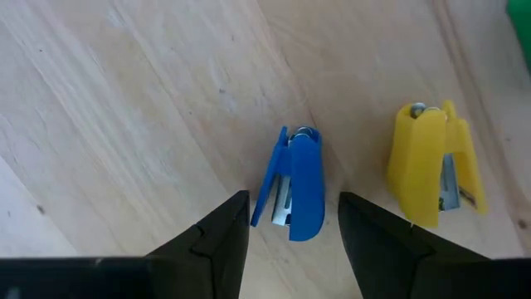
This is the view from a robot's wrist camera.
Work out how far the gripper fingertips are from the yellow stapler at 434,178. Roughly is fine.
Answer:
0.05 meters
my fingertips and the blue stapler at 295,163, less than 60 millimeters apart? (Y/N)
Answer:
Y
